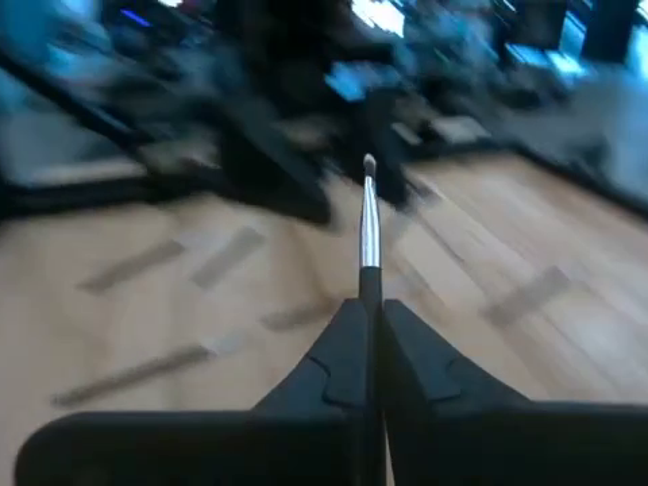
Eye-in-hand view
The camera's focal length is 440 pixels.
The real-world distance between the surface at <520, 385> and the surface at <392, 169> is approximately 19.5 centimeters.
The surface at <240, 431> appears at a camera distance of 3.5 centimeters.
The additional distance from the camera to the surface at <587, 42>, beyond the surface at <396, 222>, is 361.0 centimeters.
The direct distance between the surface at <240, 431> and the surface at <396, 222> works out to 48.5 centimeters.
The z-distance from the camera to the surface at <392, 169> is 20.7 centimeters.
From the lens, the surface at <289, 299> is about 39.1 centimeters away.
